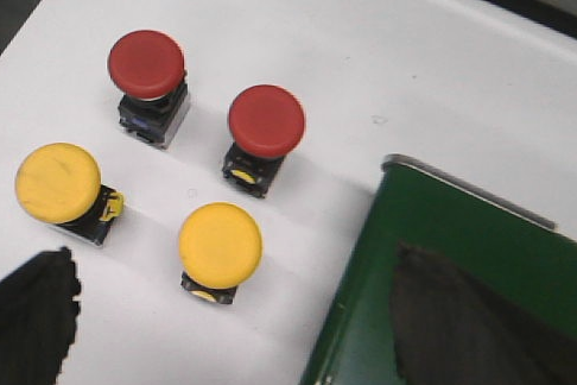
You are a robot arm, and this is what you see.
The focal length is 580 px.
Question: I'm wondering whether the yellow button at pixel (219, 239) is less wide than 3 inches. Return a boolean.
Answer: True

